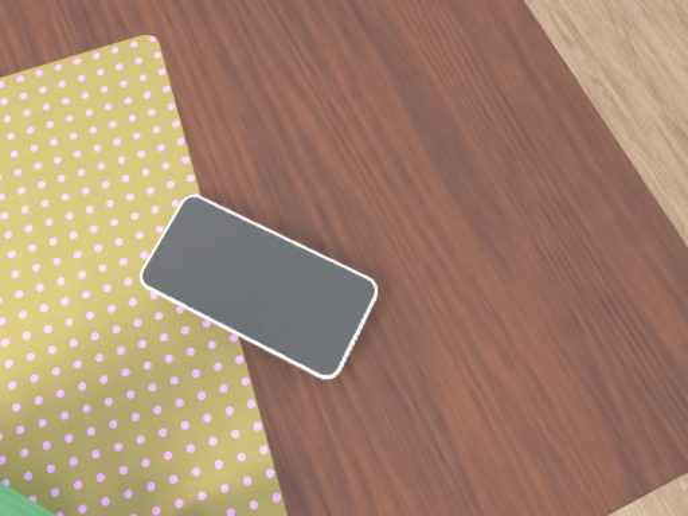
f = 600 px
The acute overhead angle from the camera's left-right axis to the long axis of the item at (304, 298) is 27 degrees.
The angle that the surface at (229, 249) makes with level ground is 0 degrees.
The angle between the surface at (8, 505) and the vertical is 0 degrees.
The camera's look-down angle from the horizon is 76 degrees.
